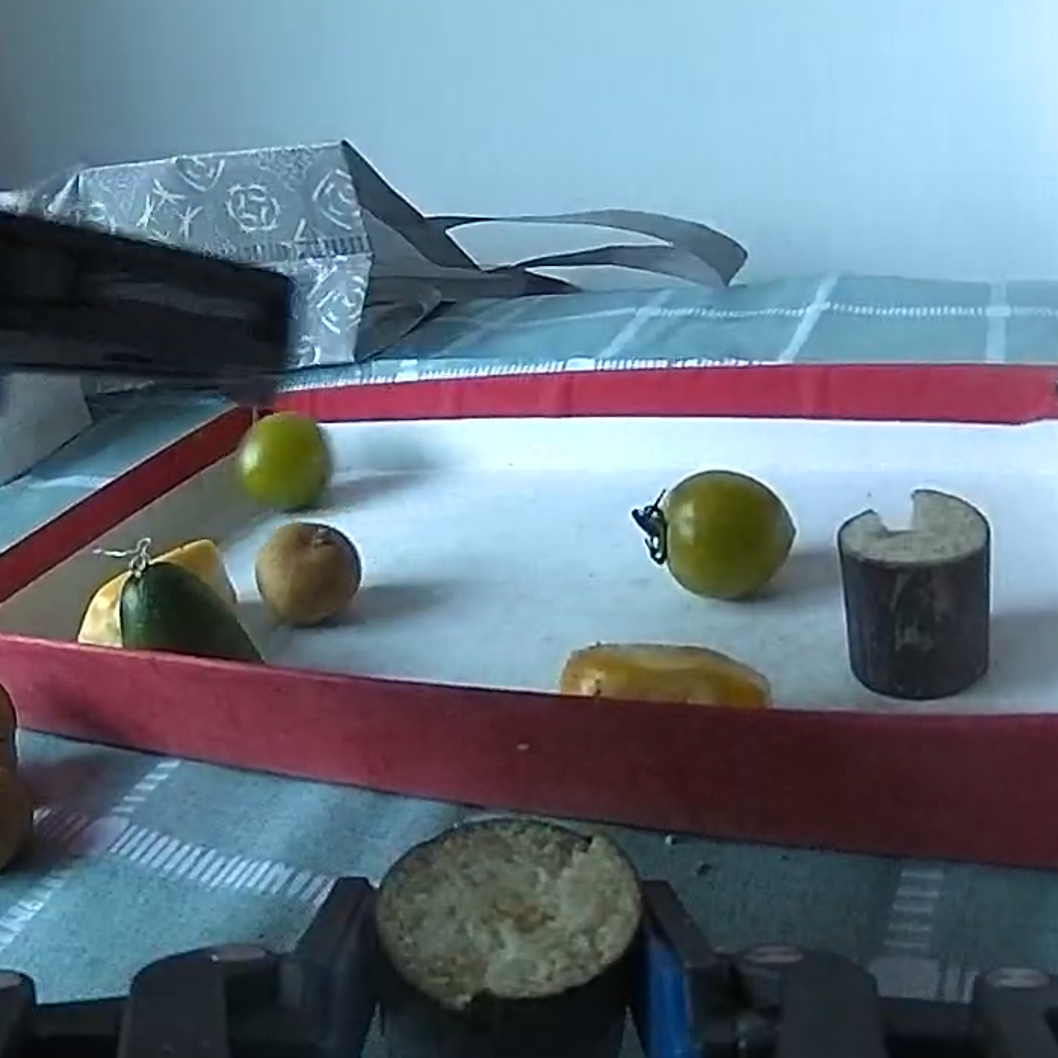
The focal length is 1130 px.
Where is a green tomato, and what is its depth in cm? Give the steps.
Position in the image: (726, 531)
Edge pixels: (673, 485), (769, 581)
Apparent size = sqrt((769 - 673)^2 + (581 - 485)^2) = 136 px
Real size: about 3.5 cm
Depth = focal length * real size / apparent size = 1130 * 3.5 / 136 = 29.1 cm
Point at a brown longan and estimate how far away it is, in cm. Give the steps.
Position in the image: (307, 573)
Edge pixels: (254, 574), (361, 574)
Apparent size = 361 - 254 = 107 px
Real size: about 3.1 cm
Depth = focal length * real size / apparent size = 1130 * 3.1 / 107 = 32.7 cm
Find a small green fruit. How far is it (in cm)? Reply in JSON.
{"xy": [284, 460], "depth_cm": 38.7}
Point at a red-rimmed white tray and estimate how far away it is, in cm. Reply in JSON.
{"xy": [481, 750], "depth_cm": 22.4}
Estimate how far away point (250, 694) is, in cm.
24.4
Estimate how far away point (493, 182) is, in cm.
80.5
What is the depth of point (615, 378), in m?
0.381
